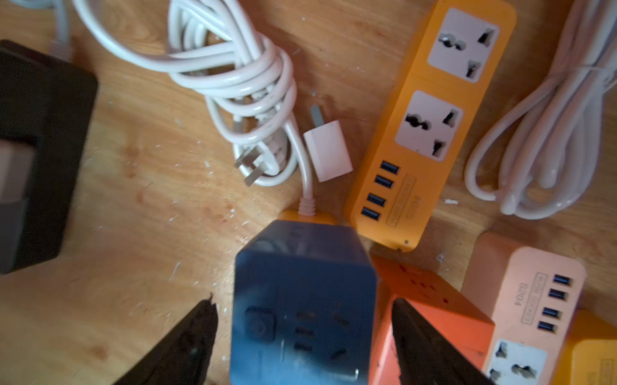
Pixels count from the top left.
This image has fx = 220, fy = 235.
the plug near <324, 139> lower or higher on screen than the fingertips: Higher.
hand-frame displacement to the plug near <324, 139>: Right 1.4cm; up 4.9cm; forward 8.4cm.
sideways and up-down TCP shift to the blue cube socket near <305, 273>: Right 0.1cm; up 2.0cm.
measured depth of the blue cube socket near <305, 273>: 8.8cm.
